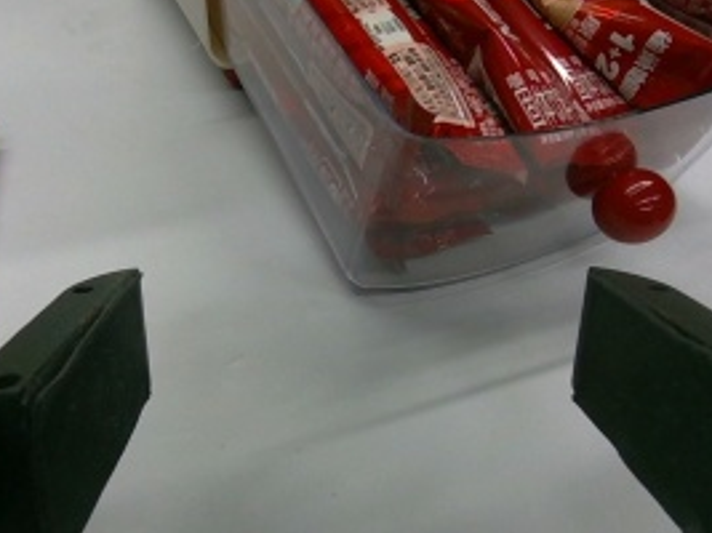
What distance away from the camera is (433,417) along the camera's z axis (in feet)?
0.444

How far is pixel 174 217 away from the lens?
17.0cm

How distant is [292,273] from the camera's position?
0.160 m

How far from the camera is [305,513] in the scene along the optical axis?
11.8cm

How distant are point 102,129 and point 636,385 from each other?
0.181 m

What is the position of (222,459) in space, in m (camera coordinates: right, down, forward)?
(-0.029, 0.042, 0.124)

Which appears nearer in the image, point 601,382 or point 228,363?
point 601,382

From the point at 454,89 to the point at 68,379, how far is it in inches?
3.97

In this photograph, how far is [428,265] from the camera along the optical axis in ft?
0.486

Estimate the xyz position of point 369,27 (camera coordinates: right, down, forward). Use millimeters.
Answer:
(3, -56, 136)

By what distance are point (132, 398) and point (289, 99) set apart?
0.304 feet

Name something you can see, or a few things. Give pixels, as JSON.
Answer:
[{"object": "clear plastic sachet-filled tray", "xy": [497, 225]}]

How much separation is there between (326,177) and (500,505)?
0.278 ft

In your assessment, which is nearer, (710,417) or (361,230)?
(710,417)

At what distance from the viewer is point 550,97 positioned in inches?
5.50

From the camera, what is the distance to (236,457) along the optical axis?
0.125 meters

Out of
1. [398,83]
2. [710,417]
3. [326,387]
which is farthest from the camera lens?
[326,387]

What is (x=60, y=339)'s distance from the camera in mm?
72
